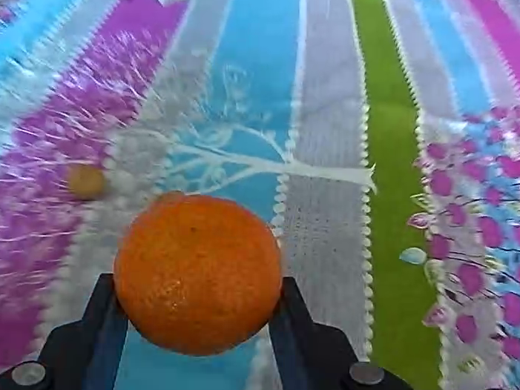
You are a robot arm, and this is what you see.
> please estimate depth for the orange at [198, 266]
Looks like 9.6 cm.
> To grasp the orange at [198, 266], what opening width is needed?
My estimate is 3.9 cm.
